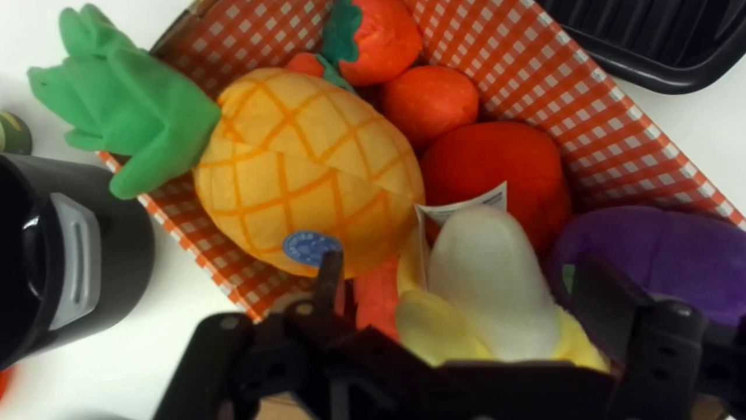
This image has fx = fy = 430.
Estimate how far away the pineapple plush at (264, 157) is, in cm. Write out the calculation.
Real size ≈ 14.6 cm
Edge pixels: (58, 66), (415, 224)
Apparent size = √((415 - 58)² + (224 - 66)²) = 390 px
Distance = focal length · real size / apparent size = 430 · 14.6 / 390 = 16.1 cm
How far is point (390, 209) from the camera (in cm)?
16.6
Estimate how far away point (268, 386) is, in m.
0.114
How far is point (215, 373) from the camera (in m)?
0.090
